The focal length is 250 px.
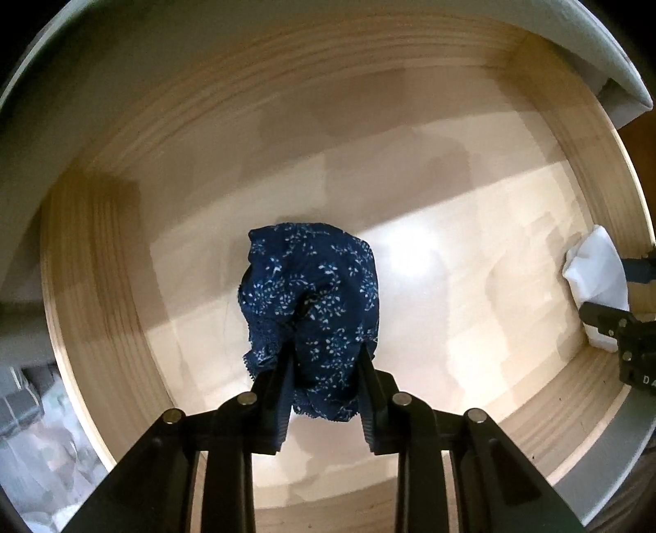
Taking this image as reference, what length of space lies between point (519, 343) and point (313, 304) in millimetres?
136

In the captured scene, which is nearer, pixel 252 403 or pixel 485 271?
pixel 252 403

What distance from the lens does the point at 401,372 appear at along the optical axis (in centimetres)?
12.7

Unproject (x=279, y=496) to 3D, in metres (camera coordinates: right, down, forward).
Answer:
(-0.031, 0.152, 0.128)

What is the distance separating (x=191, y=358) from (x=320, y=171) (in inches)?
5.26

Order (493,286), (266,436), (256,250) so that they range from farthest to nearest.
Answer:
(493,286), (256,250), (266,436)

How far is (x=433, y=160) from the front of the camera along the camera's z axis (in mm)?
127

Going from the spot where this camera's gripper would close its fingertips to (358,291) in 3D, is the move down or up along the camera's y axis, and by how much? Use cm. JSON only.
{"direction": "up", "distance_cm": 3.1}

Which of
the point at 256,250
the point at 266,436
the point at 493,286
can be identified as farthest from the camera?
the point at 493,286

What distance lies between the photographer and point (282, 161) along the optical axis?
13.2 centimetres

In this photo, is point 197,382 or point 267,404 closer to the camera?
point 267,404

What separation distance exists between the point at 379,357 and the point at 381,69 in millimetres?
190

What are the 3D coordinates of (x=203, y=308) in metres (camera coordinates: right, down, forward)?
(-0.070, 0.016, 0.134)

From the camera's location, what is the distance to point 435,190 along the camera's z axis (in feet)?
0.416

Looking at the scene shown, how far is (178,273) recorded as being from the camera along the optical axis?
135mm

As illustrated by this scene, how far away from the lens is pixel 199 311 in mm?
134

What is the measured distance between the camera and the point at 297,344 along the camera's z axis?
10.1 cm

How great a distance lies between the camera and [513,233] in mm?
123

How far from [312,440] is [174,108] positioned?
0.242m

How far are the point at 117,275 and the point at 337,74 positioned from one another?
0.210 metres

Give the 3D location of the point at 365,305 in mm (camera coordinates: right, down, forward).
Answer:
(17, 10, 103)

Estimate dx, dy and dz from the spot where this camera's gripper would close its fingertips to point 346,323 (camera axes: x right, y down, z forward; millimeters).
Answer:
(9, -18, -31)

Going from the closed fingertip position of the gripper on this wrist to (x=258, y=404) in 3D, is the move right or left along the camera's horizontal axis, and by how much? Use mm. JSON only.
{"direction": "left", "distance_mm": 21}

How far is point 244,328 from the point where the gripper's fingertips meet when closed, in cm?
4.4

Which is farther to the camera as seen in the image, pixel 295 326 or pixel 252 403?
pixel 295 326

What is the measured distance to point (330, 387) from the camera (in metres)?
0.098

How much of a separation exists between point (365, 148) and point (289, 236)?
0.243 feet
